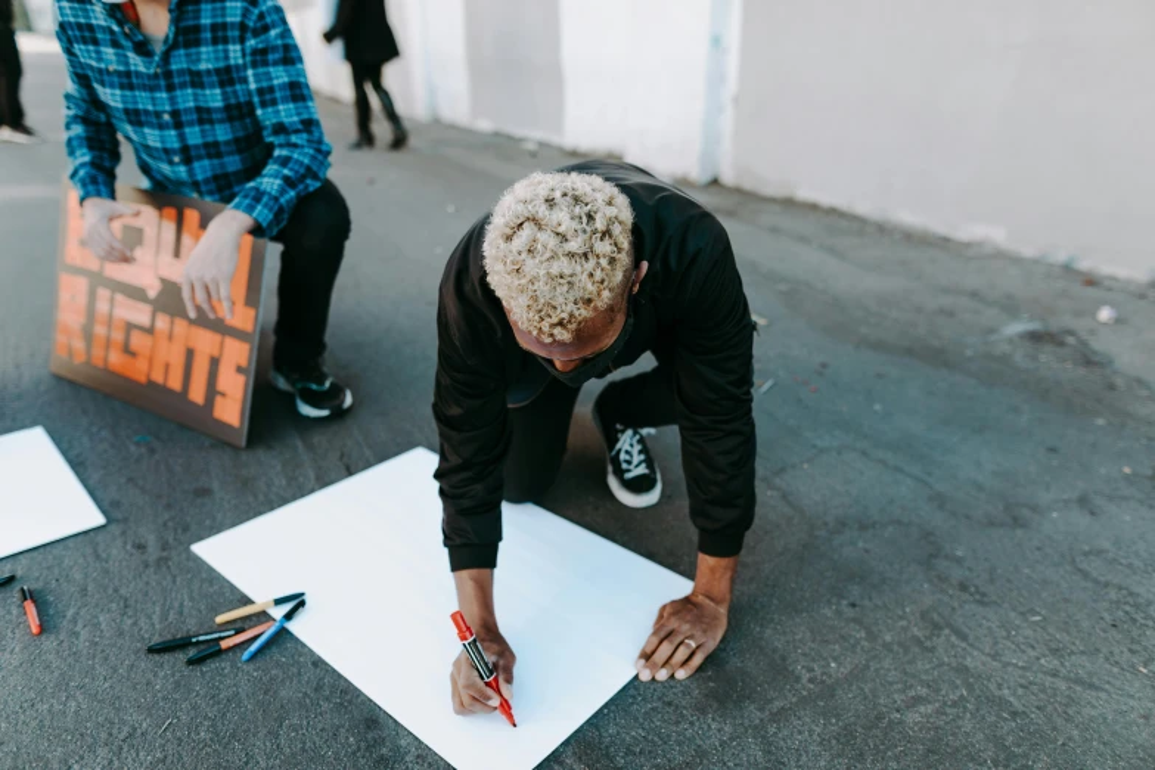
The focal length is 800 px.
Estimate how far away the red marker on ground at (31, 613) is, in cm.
155.6
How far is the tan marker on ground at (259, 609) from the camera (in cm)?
155.4
